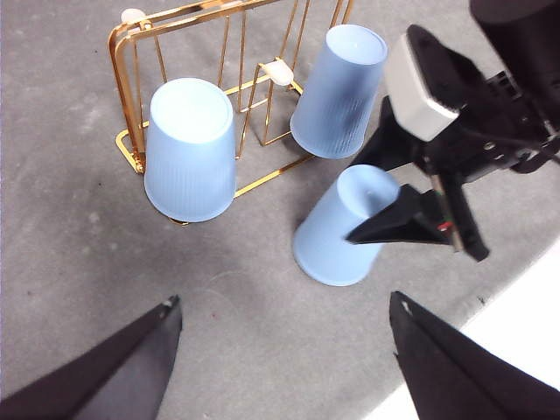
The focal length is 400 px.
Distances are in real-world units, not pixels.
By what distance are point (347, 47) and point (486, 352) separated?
31.0 centimetres

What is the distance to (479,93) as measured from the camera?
0.239 metres

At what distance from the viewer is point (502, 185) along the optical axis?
50.8 centimetres

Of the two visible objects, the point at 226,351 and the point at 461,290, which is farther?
the point at 461,290

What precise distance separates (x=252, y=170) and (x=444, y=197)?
23.6cm

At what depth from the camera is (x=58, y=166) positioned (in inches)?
15.77

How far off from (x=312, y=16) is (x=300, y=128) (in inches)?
10.74

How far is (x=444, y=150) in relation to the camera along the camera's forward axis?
25.6cm

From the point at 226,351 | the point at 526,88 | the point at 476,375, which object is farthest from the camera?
the point at 226,351

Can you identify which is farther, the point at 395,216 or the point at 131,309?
the point at 131,309

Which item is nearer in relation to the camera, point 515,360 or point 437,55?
point 437,55

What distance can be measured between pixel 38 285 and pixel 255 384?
0.206 meters

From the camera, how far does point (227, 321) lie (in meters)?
0.365

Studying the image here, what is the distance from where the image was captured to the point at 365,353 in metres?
0.375

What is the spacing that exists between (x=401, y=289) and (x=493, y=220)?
6.33 inches

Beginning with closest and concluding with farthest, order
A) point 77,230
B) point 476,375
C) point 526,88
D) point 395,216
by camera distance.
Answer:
point 476,375
point 526,88
point 395,216
point 77,230

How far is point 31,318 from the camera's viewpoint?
0.334 m

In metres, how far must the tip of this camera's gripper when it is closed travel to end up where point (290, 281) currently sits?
0.274

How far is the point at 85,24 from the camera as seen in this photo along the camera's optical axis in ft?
1.620

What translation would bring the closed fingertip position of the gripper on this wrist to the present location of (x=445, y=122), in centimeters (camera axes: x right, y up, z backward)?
(8.8, 7.9, -10.0)

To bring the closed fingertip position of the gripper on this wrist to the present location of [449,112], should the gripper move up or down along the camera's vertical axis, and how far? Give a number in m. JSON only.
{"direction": "up", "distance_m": 0.083}

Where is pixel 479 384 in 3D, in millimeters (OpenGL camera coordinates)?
(36, -32, -74)

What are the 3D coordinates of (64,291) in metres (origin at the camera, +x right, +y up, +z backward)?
(-0.194, -0.071, -0.349)

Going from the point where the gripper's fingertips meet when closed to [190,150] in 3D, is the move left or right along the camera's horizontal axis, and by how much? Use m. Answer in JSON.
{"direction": "left", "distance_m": 0.068}

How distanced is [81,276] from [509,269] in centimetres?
44.5

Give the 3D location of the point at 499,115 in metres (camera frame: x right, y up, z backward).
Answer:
(0.126, 0.057, -0.236)

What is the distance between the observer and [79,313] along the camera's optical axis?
1.125ft
